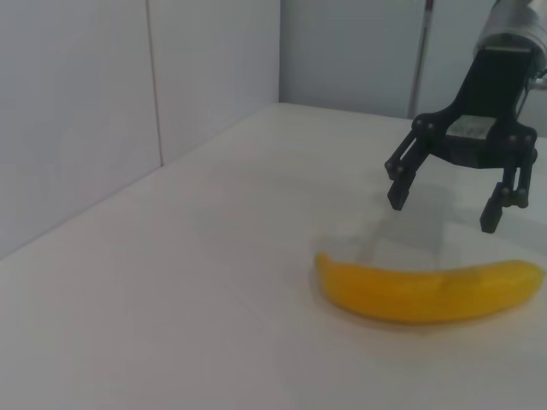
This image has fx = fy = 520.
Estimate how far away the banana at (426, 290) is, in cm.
40.7
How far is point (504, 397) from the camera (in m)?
0.328
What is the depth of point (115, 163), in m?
0.565
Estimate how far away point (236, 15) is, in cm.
73.6
